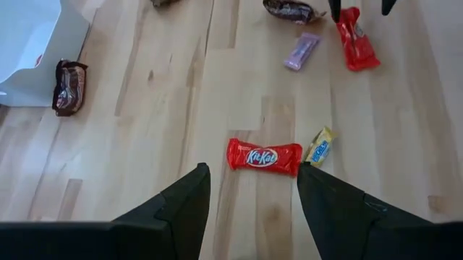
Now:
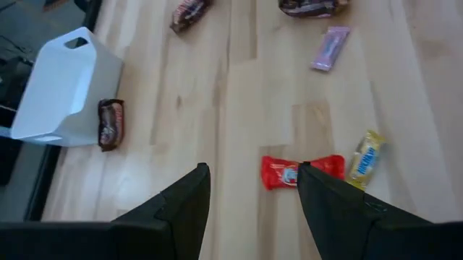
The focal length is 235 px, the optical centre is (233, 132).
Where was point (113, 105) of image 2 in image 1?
[76, 69]
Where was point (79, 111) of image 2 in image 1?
[34, 68]
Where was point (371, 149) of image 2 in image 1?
[324, 142]
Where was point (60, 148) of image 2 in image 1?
[1, 106]
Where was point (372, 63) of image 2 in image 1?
[334, 70]
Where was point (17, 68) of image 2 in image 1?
out of view
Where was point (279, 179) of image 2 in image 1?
[244, 160]
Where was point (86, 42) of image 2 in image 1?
out of view
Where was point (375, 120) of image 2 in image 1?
[331, 118]
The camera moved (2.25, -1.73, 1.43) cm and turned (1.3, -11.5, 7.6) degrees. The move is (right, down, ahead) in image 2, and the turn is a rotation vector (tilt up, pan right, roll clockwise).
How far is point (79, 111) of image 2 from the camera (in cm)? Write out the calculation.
Match in image 1: (34, 68)
Lens distortion: small
Without the rotation = (34, 68) rotated by (-1.3, 11.5, -7.6) degrees = (99, 102)
Disparity in x = 99 − 79 = 20 px
Pixels from centre = 99 − 233 = -134 px
Depth = (focal length × move right − pixels from centre × move ahead) ÷ disparity = (235 × 2.25 − (-134) × 1.43) ÷ 20 = (528.75 − (-191.62)) ÷ 20 = 720.37 ÷ 20 = 36.0 cm
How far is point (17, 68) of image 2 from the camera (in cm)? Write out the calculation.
Match in image 1: out of view, so can't triangulate
Depth by eye ≈ 271.1 cm
